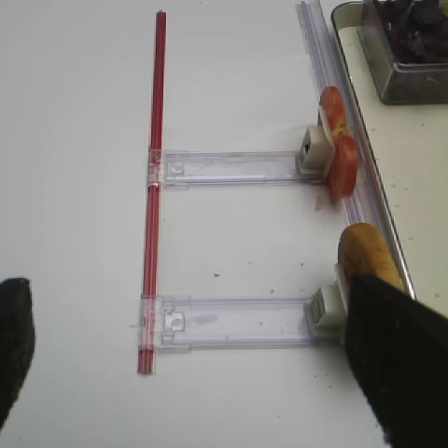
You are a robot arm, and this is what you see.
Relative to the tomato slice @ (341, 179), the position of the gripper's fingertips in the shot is lower.
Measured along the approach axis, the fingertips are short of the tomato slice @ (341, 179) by 0.22 m.
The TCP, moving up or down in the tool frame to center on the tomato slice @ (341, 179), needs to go 0.04 m down.
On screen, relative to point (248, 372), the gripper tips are higher.
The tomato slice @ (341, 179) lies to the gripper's right.
